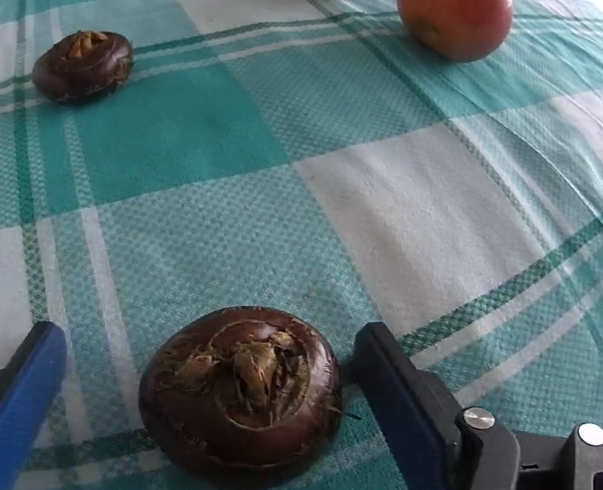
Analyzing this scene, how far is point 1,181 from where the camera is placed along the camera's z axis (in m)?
0.14

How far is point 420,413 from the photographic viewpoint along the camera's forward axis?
0.08 m

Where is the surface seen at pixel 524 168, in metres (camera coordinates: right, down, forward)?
(0.106, -0.033, 0.184)

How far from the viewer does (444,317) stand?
5.29 inches

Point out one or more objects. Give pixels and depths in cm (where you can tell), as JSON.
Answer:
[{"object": "dark brown water chestnut", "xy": [241, 396]}, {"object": "red apple", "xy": [455, 3], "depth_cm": 19.0}]

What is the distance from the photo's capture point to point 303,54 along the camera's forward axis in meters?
0.20

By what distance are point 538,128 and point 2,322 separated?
254 millimetres

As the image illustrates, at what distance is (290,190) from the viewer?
154 millimetres

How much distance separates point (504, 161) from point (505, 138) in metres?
0.02

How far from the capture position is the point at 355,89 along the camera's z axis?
19.5 cm

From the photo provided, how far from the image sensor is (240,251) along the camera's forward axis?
137 millimetres

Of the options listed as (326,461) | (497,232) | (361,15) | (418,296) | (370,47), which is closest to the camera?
(326,461)

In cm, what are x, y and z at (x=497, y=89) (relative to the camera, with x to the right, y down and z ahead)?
(11.7, -8.4, 22.3)

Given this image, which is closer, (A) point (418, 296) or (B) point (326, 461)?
(B) point (326, 461)

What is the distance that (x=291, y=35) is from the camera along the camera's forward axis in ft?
0.70

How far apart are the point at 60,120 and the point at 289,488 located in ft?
0.53

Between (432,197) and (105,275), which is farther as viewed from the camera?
(432,197)

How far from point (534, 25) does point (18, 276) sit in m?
0.40
